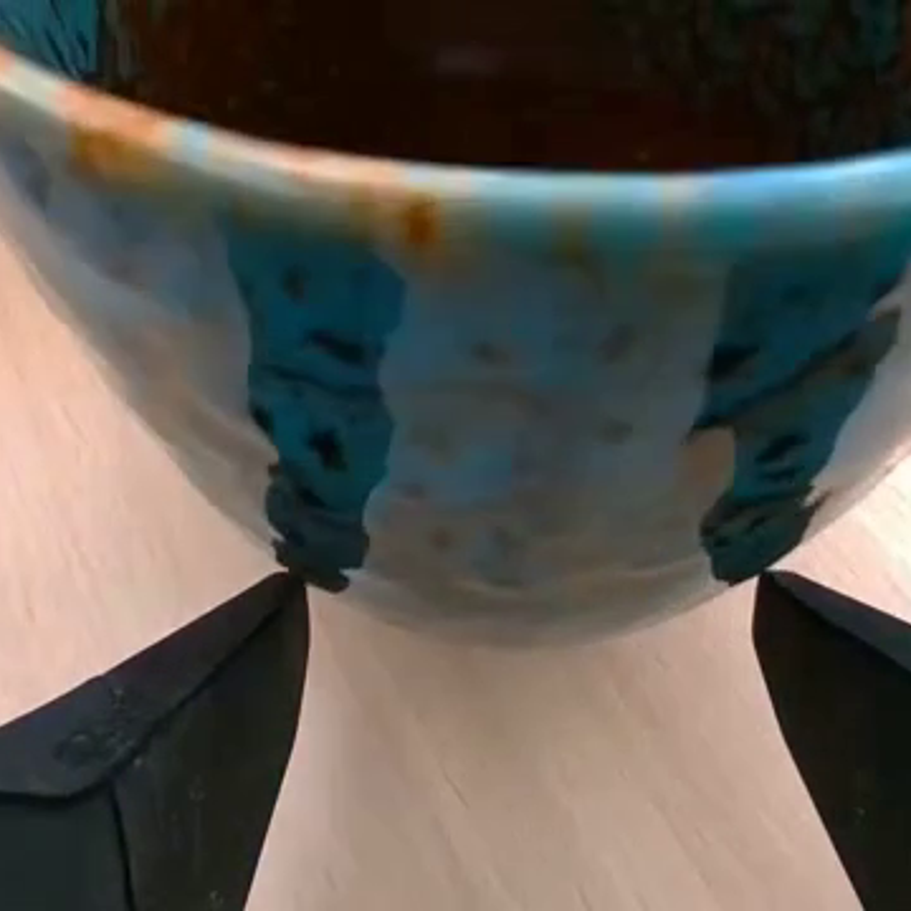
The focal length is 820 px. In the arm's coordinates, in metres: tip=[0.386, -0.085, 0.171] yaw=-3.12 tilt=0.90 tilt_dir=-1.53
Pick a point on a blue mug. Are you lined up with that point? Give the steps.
Blue mug: at (530, 383)
Going straight down, the gripper lands at: (532, 670)
Offset right in the picture ≈ -0.005 m
Offset up in the picture ≈ -0.012 m, ignoring height (the point only appears above the landing spot because of the viewpoint)
Picture right, in the arm's axes = (cos(yaw), sin(yaw)) = (cos(-3.12), sin(-3.12)) = (-1.000, -0.022)
Picture up, in the arm's axes = (-sin(yaw), cos(yaw)) = (0.022, -1.000)
Move = offset right · picture right + offset up · picture up = -0.005 · (-1.000, -0.022) + (-0.012) · (0.022, -1.000) = (0.005, 0.012) m
New position = tip + move = (0.386, -0.085) + (0.005, 0.012) = (0.391, -0.073) m
Distance to move = √(0.005² + 0.012²) = 0.013 m
Lined up (within 0.02 m)? 0.013 < 0.02, so yes
